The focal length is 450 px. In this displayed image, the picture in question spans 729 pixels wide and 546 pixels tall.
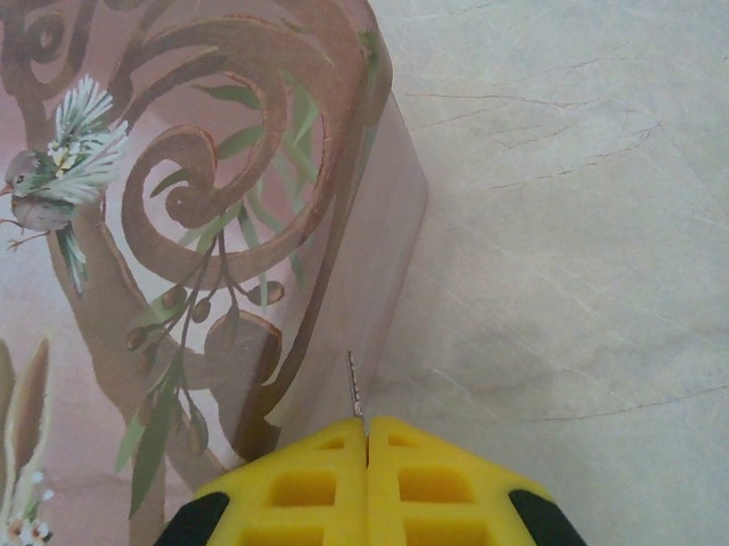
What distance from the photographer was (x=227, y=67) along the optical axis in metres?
0.086

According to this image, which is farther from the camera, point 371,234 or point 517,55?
point 517,55

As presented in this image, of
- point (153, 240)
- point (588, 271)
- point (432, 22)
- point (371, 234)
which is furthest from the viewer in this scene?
point (432, 22)

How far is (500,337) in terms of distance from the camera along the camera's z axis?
5.59 inches

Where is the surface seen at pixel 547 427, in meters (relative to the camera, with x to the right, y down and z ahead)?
(0.057, 0.046, 0.134)

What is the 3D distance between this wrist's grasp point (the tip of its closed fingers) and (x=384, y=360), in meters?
0.059

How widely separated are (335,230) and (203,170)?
0.028 metres

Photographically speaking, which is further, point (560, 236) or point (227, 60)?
point (560, 236)

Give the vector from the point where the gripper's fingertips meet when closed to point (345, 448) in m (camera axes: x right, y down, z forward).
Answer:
(-0.004, -0.005, -0.015)

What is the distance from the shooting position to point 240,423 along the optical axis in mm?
80

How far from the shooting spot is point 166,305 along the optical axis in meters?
0.083

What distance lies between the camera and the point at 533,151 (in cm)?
14.9

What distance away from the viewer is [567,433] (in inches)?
5.21

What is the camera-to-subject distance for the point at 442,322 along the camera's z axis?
0.486 feet

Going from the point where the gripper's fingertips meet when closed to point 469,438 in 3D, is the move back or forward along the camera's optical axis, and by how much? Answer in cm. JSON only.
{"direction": "forward", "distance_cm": 4.7}

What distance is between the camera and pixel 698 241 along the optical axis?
131 millimetres

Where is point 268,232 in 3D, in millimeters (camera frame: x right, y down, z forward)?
(-17, -8, 84)

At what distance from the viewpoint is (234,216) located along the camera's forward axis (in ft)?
0.275

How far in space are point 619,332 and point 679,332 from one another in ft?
0.052

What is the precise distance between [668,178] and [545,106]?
4.4 cm

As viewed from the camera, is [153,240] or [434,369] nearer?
[153,240]

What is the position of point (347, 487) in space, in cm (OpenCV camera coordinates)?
(-0.2, 3.1, 6.6)

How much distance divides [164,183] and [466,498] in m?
0.076

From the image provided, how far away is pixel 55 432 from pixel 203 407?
28 millimetres

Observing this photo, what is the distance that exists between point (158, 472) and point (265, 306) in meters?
0.035

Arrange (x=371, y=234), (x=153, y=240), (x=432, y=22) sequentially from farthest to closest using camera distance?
(x=432, y=22)
(x=371, y=234)
(x=153, y=240)

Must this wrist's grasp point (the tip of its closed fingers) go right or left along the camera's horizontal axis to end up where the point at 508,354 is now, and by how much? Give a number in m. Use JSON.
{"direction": "right", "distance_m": 0.046}
